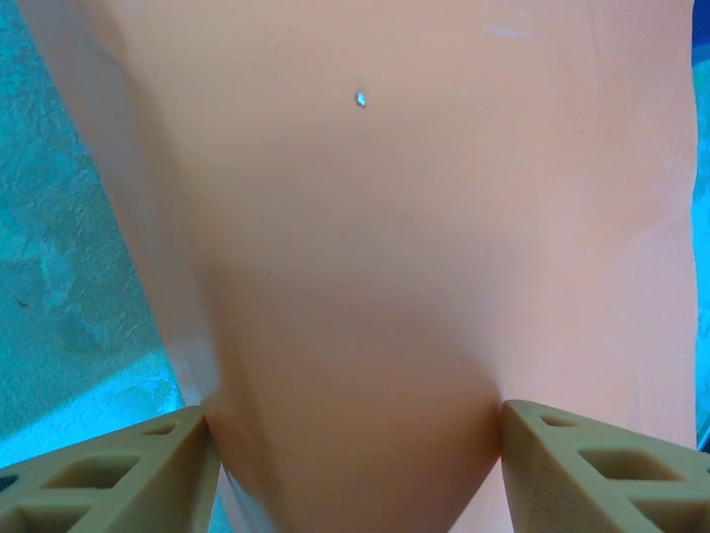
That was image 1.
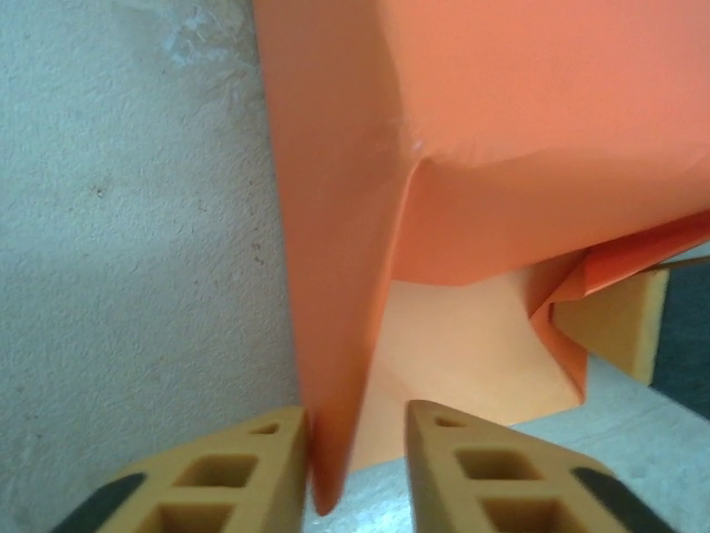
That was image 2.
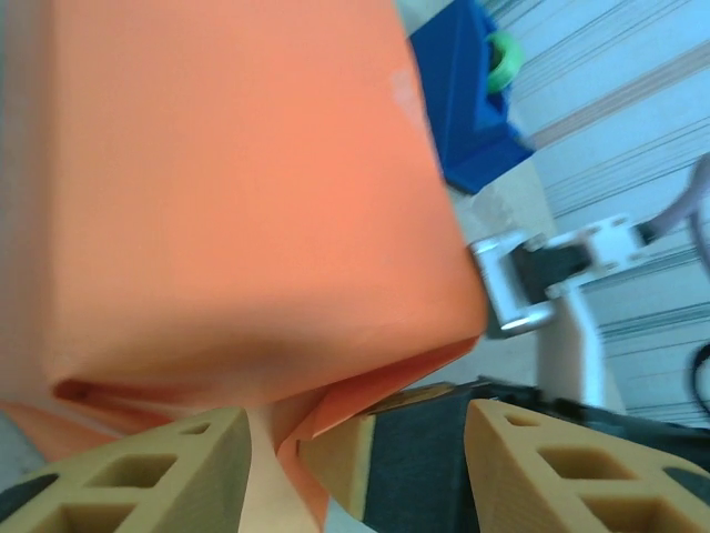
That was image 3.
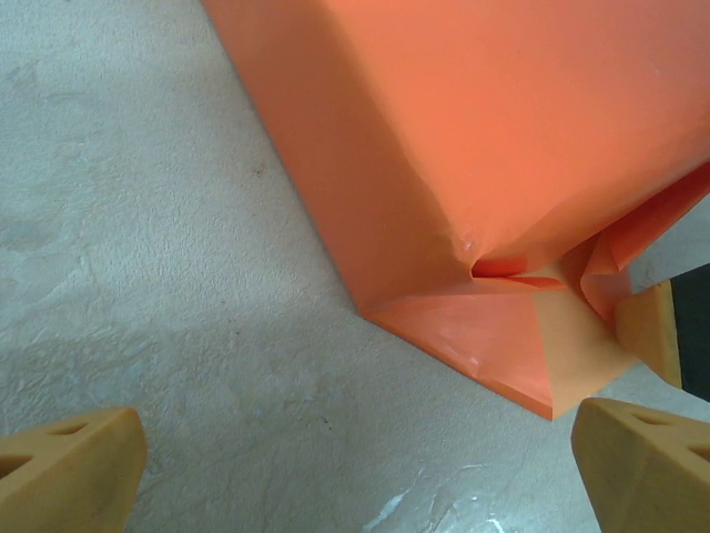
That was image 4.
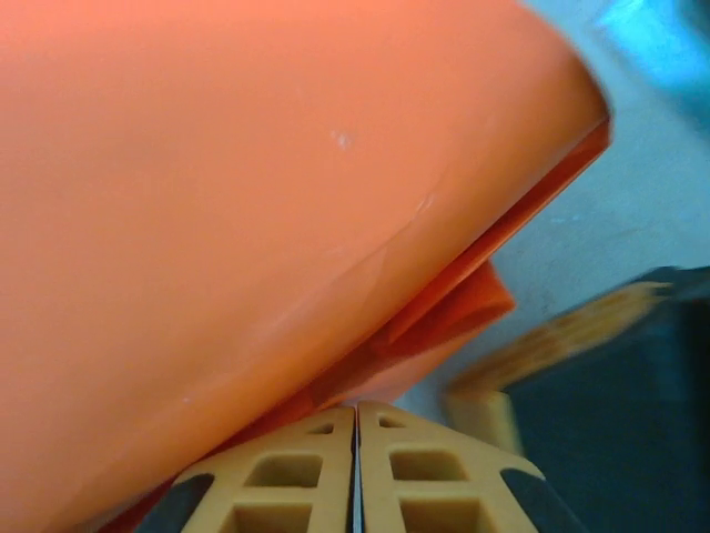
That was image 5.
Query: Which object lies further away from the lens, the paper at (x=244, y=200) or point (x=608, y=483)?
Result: point (x=608, y=483)
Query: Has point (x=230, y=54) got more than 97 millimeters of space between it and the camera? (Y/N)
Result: N
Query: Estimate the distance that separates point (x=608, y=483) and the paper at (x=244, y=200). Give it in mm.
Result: ~89 millimeters
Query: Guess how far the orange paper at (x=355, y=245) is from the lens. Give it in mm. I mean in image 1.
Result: ~91 millimeters
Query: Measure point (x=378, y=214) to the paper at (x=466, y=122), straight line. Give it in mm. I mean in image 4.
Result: ~30 millimeters
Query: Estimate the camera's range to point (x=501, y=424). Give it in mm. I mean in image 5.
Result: ~97 millimeters
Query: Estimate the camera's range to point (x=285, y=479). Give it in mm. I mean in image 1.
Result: ~84 millimeters
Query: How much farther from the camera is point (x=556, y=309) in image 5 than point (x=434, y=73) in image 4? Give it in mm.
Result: 60 millimeters
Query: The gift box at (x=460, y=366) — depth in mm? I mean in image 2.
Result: ~141 millimeters
